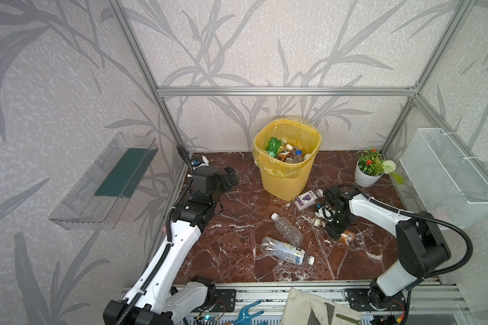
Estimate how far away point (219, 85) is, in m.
0.960
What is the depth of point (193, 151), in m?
1.257
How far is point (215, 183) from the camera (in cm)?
58.2
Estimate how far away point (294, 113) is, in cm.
107.9
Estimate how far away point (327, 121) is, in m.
1.123
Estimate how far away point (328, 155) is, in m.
1.215
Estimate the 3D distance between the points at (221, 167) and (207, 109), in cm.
31.6
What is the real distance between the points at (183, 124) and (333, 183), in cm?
85.5
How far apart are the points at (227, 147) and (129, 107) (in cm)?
53.0
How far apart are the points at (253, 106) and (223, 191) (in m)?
0.534
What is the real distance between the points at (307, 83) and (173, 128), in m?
0.719
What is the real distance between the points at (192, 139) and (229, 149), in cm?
21.6
